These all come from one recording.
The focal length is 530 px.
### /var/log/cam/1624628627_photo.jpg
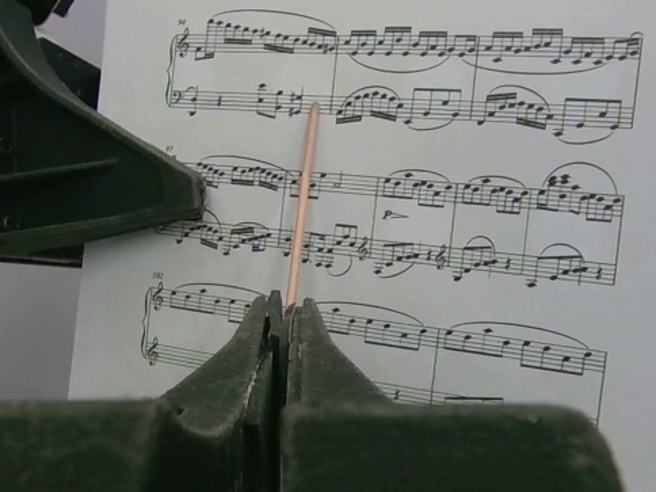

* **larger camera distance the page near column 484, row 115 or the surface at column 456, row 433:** the page near column 484, row 115
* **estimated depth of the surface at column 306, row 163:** 18 cm
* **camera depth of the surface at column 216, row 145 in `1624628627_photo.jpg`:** 18 cm
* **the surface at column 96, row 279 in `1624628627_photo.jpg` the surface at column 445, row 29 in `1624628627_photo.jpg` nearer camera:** the surface at column 445, row 29 in `1624628627_photo.jpg`
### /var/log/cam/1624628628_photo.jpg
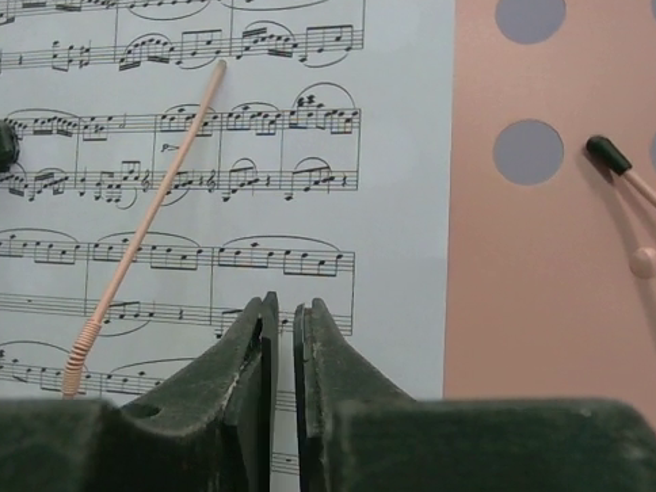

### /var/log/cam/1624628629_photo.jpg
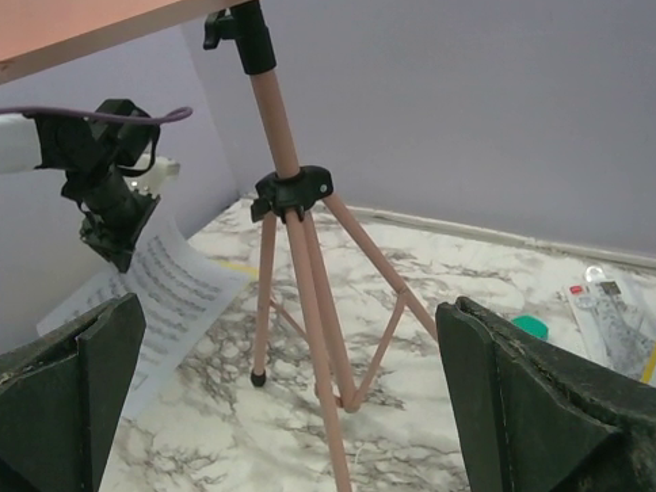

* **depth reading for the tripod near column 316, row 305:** 43 cm
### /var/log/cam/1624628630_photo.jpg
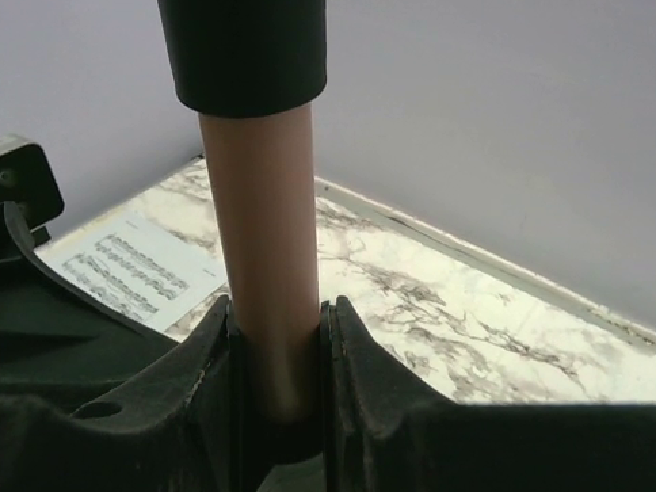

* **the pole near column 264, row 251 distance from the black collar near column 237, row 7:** 4 cm
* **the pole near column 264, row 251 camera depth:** 10 cm
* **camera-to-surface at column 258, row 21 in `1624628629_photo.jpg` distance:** 36 cm
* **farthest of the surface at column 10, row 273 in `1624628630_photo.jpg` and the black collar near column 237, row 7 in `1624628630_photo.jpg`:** the surface at column 10, row 273 in `1624628630_photo.jpg`
